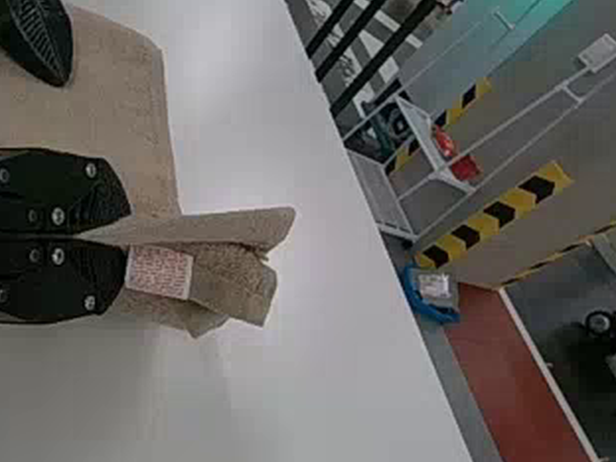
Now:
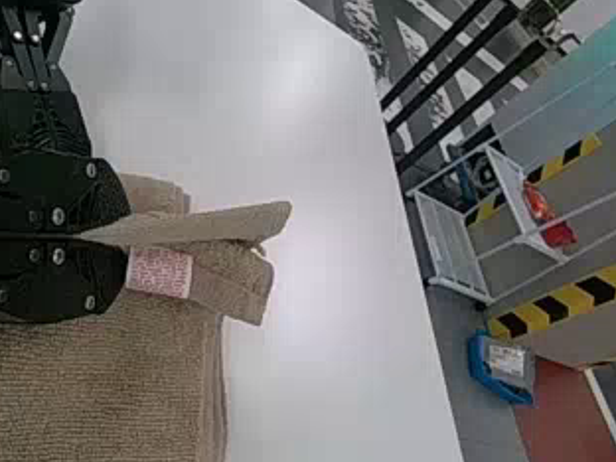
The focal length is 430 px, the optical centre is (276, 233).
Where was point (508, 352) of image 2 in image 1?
[434, 279]
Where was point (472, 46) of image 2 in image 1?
[370, 8]
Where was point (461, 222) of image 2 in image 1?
[381, 170]
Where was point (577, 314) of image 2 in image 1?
[486, 237]
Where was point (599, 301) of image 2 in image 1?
[502, 222]
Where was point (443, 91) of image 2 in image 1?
[350, 53]
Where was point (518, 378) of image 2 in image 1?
[445, 299]
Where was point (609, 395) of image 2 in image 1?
[519, 308]
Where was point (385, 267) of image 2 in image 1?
[324, 162]
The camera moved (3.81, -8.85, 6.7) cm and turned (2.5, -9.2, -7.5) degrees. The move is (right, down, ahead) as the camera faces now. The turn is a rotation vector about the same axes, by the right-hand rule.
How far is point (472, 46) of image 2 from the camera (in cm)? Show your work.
In image 1: (370, 8)
Lens distortion: small
Without the rotation = (370, 8) rotated by (-2.5, 9.2, 7.5) degrees = (472, 39)
Parallax in y = 39 - 46 = -7 px, too small to triangulate
Depth by eye ≈ 207.0 cm
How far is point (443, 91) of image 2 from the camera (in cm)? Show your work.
In image 1: (350, 53)
Lens distortion: small
Without the rotation = (350, 53) rotated by (-2.5, 9.2, 7.5) degrees = (444, 83)
Parallax in y = 83 - 91 = -8 px, too small to triangulate
Depth by eye ≈ 367.7 cm
